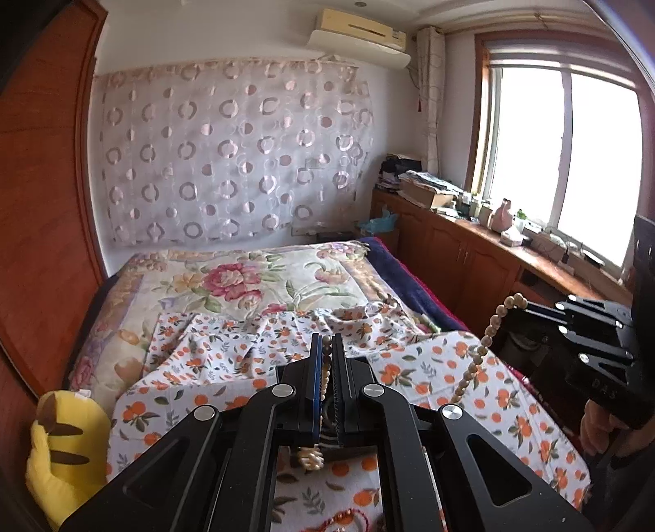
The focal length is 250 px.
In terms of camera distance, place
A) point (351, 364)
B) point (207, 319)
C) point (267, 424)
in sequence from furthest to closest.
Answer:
point (207, 319) → point (351, 364) → point (267, 424)

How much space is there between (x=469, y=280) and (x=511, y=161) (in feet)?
3.400

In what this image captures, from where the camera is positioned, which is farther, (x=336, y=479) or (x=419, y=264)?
(x=419, y=264)

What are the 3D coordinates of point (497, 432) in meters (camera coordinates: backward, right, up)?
(-0.268, 0.264, -0.240)

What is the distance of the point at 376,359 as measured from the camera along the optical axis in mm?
408

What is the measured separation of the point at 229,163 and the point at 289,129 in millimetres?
535

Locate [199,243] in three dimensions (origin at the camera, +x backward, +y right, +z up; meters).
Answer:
(-1.897, -1.059, 0.290)

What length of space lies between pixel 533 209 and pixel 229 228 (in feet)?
7.767

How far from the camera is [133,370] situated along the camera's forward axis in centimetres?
53.0

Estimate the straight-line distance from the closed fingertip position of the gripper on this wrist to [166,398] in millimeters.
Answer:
322

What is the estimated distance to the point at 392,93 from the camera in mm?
1788

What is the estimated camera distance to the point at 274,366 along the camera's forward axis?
680 mm

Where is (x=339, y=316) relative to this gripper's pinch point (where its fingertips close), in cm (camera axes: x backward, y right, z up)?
(-79.0, 4.6, -10.7)

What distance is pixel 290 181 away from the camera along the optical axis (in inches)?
76.31

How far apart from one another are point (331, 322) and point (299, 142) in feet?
5.085

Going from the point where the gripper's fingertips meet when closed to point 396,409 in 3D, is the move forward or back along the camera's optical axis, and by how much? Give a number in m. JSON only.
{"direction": "back", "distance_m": 0.060}

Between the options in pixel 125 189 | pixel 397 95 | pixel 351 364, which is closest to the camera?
pixel 351 364

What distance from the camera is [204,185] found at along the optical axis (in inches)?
66.40

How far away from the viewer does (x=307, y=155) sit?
1.866 meters

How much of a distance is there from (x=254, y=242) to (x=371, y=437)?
2.149 metres

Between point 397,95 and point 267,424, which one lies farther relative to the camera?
point 397,95

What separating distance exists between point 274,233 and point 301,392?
212.8cm

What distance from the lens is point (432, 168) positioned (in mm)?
1897

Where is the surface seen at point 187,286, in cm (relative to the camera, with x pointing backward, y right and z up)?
(-99.6, -62.0, -3.4)

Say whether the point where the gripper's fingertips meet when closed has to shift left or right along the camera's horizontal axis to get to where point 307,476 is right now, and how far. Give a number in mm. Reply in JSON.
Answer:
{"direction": "left", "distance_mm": 23}

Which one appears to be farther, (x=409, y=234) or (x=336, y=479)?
(x=409, y=234)

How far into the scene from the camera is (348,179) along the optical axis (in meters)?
2.071
